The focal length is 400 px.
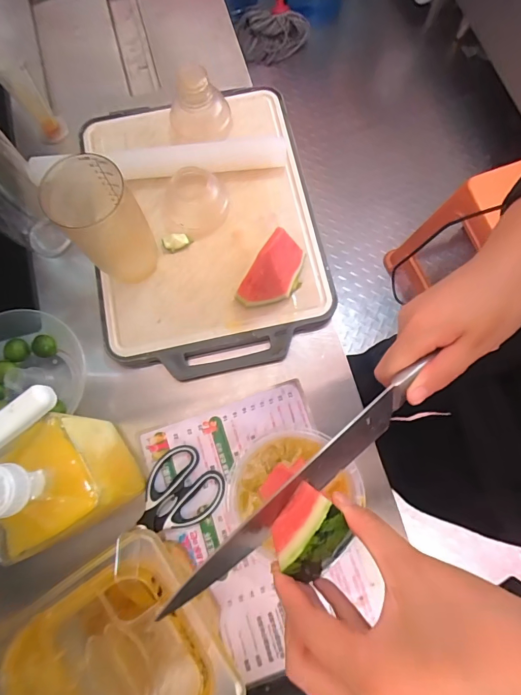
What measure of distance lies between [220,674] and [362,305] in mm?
1166

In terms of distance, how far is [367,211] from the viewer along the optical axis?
4.801ft

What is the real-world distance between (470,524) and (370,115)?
5.035 feet

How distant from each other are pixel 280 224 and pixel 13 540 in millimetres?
464

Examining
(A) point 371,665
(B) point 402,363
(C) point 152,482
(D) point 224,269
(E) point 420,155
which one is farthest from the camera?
(E) point 420,155

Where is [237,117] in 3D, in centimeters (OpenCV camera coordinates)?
(-3.3, -34.0, 59.7)

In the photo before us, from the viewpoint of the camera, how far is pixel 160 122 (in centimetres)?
59.8

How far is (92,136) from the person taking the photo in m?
0.599

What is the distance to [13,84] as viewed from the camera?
0.530m

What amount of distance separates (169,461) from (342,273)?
105.1cm

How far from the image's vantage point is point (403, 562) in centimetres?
21.7

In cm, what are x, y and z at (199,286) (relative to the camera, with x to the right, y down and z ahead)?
(-8.2, -8.2, 54.0)

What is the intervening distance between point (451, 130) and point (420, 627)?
177.1 cm

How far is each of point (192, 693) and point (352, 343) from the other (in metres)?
1.095

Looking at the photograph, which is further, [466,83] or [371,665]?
[466,83]

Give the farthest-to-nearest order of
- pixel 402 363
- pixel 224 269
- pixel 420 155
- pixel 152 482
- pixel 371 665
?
pixel 420 155 > pixel 224 269 > pixel 152 482 > pixel 402 363 > pixel 371 665

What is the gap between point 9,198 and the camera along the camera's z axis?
48.0 centimetres

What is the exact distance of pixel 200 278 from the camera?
0.543 metres

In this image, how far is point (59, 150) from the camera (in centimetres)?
63.6

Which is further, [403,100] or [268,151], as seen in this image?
[403,100]

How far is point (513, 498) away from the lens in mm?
506

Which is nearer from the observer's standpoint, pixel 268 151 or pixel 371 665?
pixel 371 665

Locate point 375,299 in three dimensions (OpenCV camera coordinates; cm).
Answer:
(38.7, -16.1, 135.9)
